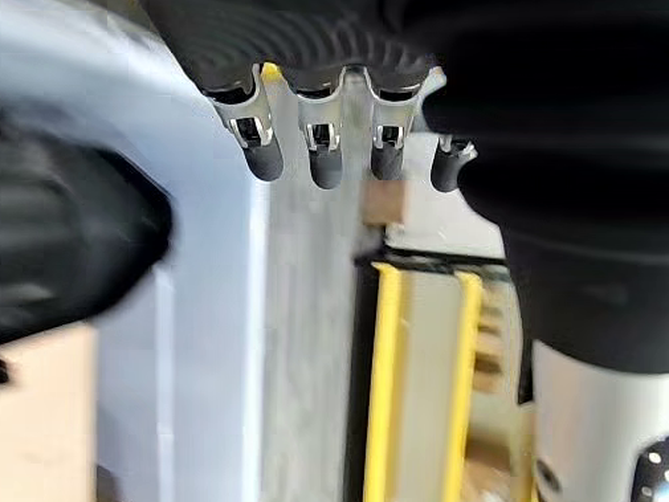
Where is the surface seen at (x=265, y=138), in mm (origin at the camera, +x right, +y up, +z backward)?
(-25, 42, -156)

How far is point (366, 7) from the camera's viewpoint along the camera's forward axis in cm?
6.4

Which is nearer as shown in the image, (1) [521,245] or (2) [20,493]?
(1) [521,245]

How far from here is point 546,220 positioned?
57mm

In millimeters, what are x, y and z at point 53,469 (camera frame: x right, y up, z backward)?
(-164, -128, -244)

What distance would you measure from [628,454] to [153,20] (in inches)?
4.43

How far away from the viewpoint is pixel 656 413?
0.192 ft

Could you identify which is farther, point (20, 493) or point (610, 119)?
point (20, 493)

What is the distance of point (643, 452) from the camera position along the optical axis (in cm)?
6.1

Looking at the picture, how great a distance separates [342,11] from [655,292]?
0.060 meters

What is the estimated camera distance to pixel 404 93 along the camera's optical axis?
0.436 ft

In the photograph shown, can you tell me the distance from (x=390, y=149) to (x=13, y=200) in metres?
0.165

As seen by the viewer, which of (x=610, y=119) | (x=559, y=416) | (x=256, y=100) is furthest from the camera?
(x=256, y=100)

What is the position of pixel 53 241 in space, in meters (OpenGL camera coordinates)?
(-0.133, 0.004, -0.203)

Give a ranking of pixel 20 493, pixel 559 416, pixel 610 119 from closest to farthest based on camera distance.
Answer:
1. pixel 610 119
2. pixel 559 416
3. pixel 20 493

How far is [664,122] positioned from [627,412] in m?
0.042

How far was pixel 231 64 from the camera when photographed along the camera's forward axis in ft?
0.306

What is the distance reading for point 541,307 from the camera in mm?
65

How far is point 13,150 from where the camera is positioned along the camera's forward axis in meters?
0.191

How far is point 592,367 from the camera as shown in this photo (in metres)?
0.061

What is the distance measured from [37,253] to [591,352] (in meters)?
0.223

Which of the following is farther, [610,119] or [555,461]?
[555,461]
